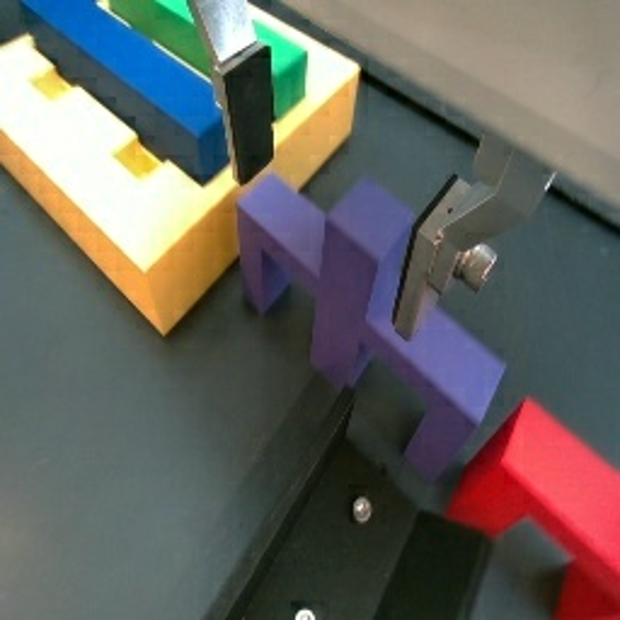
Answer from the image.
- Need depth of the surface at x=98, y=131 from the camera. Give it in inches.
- roughly 10.4 in
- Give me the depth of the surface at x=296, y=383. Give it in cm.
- roughly 24.5 cm
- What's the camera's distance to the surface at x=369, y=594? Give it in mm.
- roughly 187 mm
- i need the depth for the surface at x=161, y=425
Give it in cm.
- roughly 22.6 cm
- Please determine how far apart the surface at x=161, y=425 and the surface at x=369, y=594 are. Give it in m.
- roughly 0.136 m
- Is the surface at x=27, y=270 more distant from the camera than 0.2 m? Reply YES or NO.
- YES
